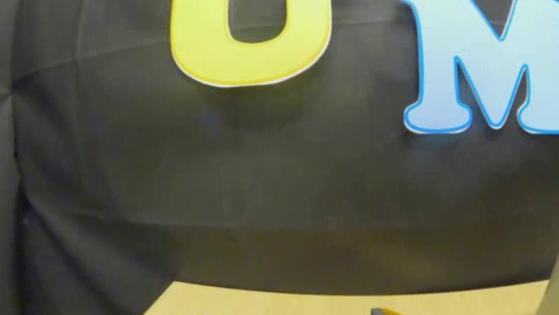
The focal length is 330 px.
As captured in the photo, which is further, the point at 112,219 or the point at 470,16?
the point at 112,219

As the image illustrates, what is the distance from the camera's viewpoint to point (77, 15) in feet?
2.04

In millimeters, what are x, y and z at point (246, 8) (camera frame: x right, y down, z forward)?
(-63, -319, 559)

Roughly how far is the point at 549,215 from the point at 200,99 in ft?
2.48

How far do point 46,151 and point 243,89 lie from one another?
55.9cm

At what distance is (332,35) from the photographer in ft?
1.77

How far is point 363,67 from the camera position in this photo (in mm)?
538

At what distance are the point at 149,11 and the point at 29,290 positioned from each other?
883 millimetres

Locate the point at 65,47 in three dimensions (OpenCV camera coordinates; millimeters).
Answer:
(-526, -312, 639)

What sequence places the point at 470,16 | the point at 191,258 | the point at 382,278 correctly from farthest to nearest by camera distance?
the point at 191,258, the point at 382,278, the point at 470,16

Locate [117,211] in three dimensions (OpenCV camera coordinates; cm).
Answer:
(-37.2, 13.7, 67.6)

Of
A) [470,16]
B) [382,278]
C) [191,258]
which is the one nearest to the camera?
[470,16]

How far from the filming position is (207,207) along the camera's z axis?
24.80 inches

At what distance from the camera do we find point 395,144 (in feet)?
1.79

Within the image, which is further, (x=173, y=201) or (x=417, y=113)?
(x=173, y=201)

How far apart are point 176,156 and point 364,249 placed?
41.9 centimetres

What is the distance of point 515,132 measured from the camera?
0.49 metres

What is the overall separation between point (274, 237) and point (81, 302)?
67.0cm

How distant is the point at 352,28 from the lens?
531 mm

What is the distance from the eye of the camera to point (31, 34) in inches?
25.79

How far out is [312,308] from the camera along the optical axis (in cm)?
58.3

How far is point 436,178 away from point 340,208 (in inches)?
7.42

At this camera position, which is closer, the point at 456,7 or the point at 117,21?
the point at 456,7
